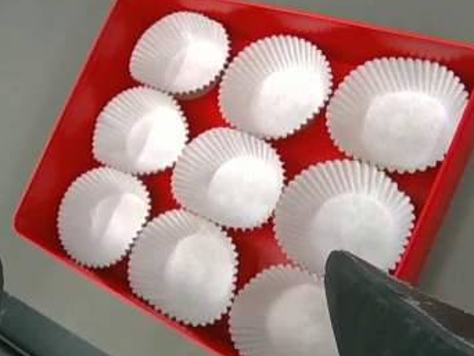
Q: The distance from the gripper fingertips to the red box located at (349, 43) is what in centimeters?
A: about 23.6 cm
